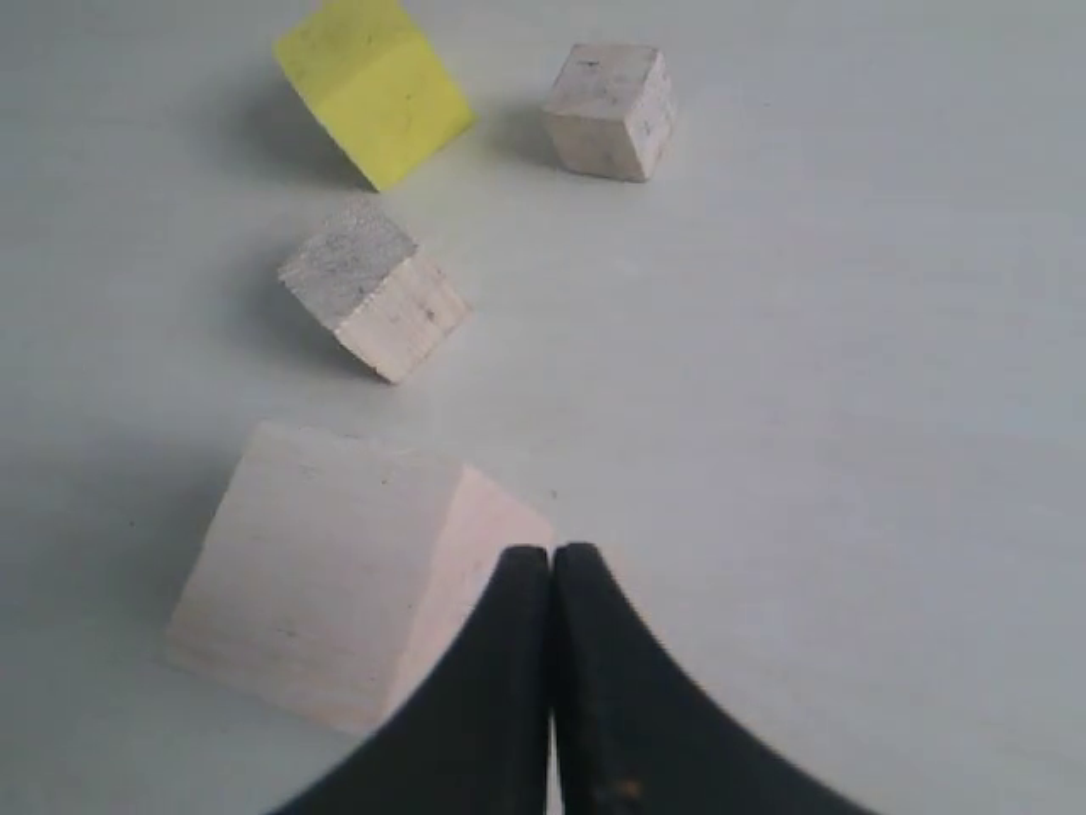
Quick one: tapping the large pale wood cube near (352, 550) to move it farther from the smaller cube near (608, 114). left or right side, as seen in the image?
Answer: Right.
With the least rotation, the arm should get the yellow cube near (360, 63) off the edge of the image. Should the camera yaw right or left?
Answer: Right.
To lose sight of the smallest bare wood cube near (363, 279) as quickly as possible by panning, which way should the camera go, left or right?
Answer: Right.
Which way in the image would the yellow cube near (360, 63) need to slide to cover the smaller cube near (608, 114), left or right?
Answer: Right.
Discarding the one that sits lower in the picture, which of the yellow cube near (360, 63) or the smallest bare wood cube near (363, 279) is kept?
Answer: The yellow cube.
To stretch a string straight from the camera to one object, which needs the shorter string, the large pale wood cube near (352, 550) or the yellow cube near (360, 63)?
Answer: The large pale wood cube.
